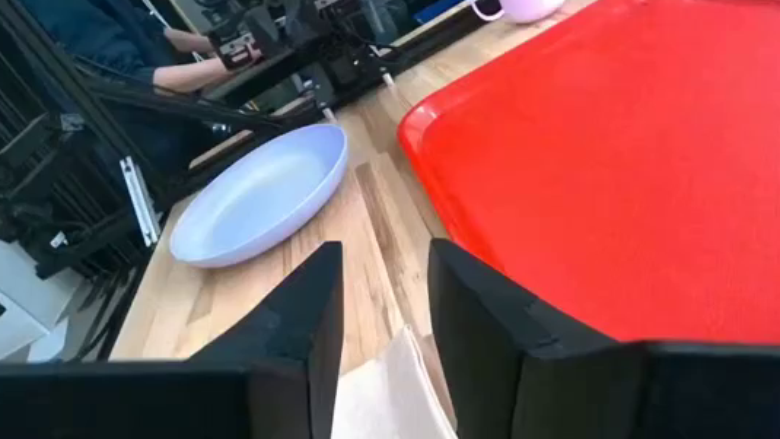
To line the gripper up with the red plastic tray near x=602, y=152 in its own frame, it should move 19 centimetres to the right and 5 centimetres down.
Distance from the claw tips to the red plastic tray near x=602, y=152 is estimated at 32 centimetres.
